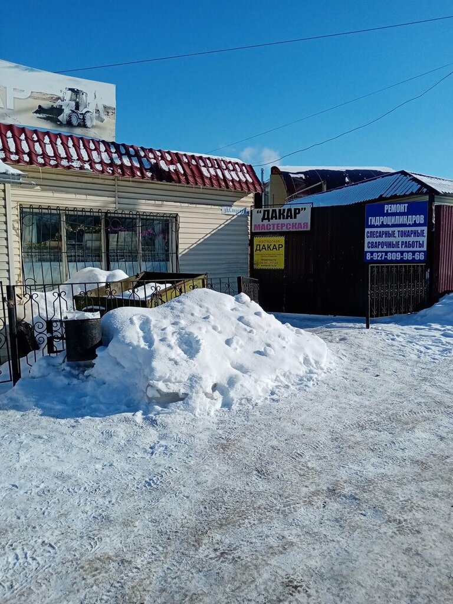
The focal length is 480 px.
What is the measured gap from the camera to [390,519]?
3.03 metres

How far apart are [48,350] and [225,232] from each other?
794 cm

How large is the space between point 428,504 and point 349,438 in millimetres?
1170

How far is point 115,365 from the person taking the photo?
550cm

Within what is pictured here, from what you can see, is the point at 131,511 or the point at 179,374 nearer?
the point at 131,511

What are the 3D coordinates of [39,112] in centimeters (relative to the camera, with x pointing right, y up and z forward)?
(-525, 531, 1331)

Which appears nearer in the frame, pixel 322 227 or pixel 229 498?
pixel 229 498

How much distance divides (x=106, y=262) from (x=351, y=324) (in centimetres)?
585

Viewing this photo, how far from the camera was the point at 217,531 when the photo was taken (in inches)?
116

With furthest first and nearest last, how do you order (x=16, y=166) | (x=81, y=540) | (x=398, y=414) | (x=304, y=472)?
(x=16, y=166), (x=398, y=414), (x=304, y=472), (x=81, y=540)

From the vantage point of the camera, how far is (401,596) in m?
2.37

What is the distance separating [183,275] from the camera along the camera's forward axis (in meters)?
9.65

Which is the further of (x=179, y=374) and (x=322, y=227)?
(x=322, y=227)

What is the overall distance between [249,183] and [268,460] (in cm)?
1074

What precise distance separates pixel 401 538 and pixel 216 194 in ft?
37.1

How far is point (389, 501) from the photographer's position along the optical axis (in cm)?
325

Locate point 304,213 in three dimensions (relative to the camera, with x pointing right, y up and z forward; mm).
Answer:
(1892, 2135, 11508)

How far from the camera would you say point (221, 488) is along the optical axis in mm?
3480

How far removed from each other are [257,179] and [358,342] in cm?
733

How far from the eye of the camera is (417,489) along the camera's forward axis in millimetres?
3400

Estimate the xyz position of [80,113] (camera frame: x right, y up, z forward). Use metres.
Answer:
(-4.20, 5.42, 13.66)

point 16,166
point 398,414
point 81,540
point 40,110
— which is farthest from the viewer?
point 40,110

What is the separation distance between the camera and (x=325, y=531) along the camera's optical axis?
2912 mm
